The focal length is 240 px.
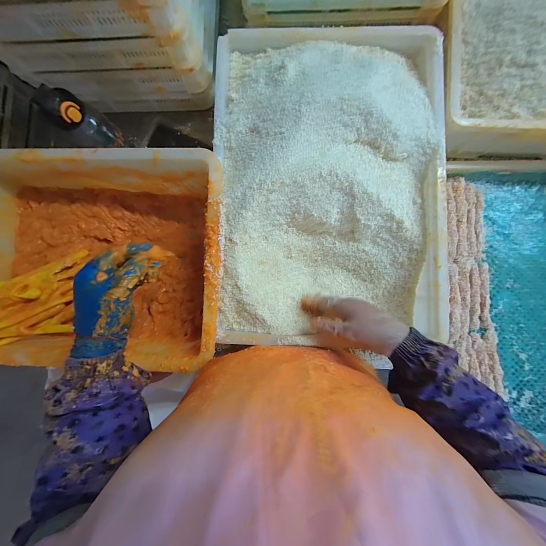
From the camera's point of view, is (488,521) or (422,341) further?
(422,341)

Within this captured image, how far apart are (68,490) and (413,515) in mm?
351

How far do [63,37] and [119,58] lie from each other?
87mm

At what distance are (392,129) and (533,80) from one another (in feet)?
0.969

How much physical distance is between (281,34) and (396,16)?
10.67 inches

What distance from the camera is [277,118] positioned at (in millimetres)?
427

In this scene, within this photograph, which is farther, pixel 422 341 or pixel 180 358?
pixel 180 358

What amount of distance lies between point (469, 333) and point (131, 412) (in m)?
0.645

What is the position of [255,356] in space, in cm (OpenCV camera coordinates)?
(-2.5, 11.9, 34.6)

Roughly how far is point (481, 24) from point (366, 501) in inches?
31.20

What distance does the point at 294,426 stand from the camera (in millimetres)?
219

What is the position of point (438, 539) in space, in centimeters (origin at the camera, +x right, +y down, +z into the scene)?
(10.8, 17.4, 15.9)

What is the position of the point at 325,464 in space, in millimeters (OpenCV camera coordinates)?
(40, 147, 187)

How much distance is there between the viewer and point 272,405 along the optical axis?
243mm

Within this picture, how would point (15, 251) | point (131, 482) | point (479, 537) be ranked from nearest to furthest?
point (479, 537) < point (131, 482) < point (15, 251)

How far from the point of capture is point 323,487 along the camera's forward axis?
0.565 ft

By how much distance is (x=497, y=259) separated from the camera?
0.544 m

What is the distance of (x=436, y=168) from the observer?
0.453 metres

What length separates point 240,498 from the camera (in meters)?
0.173

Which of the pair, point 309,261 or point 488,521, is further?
point 309,261

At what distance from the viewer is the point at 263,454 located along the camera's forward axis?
20.0 centimetres

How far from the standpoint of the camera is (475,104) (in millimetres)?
482

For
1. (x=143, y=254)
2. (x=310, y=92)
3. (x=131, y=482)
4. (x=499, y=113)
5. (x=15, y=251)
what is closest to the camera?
(x=131, y=482)
